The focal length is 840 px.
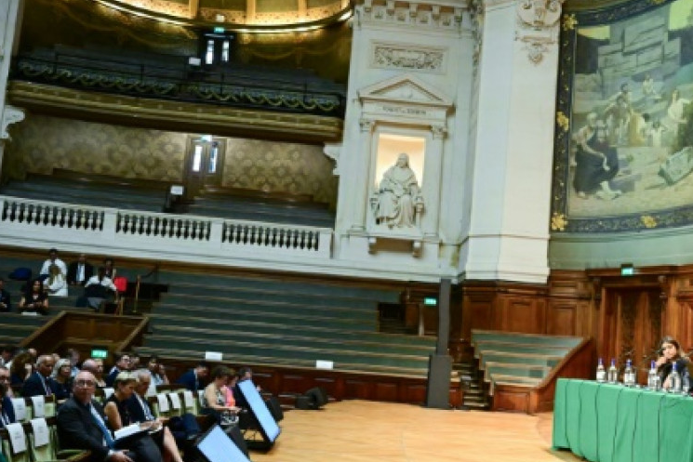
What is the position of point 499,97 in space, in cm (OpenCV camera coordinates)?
(278, -243, 1507)

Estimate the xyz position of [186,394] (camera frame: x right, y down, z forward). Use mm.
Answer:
(-1646, 1705, 8990)

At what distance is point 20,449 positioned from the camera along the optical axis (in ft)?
16.2

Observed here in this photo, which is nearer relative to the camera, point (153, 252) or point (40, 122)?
point (153, 252)

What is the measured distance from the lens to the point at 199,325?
14075 mm

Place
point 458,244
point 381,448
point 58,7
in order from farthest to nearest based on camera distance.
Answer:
point 58,7 > point 458,244 > point 381,448

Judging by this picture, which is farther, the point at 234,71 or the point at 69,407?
the point at 234,71

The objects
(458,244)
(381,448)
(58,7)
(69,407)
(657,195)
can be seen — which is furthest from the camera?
(58,7)

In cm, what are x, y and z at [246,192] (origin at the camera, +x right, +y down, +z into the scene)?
(-243, -94, 2108)

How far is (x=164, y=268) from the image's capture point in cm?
1665

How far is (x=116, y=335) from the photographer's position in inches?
507

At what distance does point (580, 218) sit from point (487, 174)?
185cm

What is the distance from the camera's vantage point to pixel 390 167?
1713 cm

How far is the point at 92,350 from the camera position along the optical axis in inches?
457

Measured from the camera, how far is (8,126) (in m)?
19.0

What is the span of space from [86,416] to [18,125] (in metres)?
16.7

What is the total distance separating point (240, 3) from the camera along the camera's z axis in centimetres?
2220

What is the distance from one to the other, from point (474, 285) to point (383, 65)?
5.35 meters

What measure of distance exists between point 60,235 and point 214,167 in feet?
18.2

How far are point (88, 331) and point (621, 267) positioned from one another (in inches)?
325

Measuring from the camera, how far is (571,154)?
1464cm

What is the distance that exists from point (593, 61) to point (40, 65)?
37.4 ft

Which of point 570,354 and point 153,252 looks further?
point 153,252
